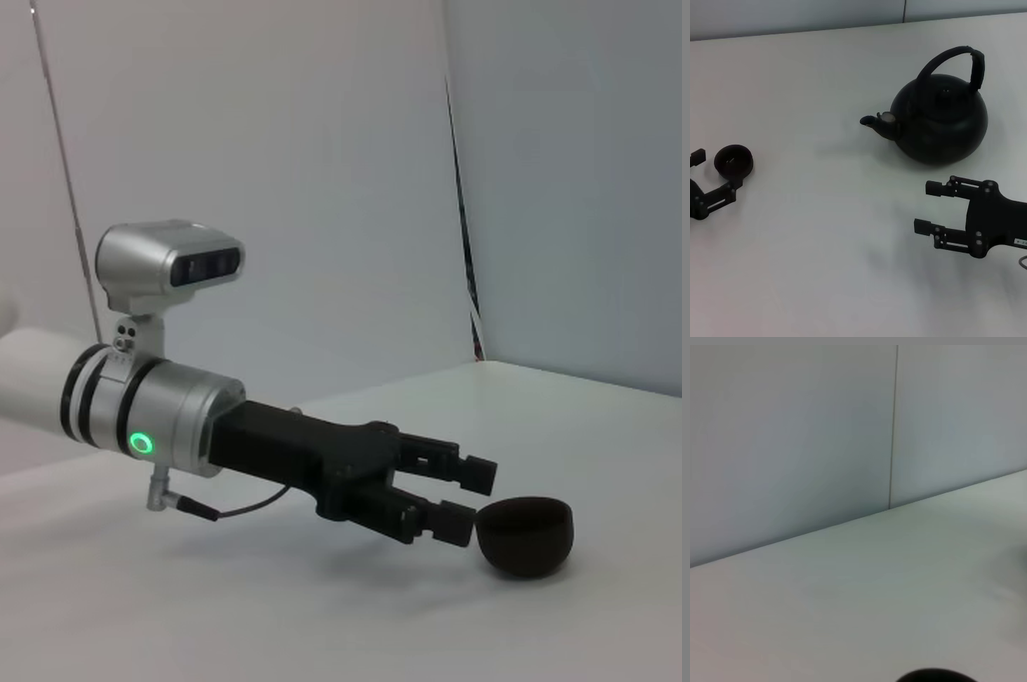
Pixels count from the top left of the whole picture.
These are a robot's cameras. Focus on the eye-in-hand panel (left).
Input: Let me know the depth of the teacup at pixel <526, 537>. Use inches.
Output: Its depth is about 16.7 inches.
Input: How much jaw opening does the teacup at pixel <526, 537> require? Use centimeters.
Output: The teacup at pixel <526, 537>: about 4.8 centimeters.
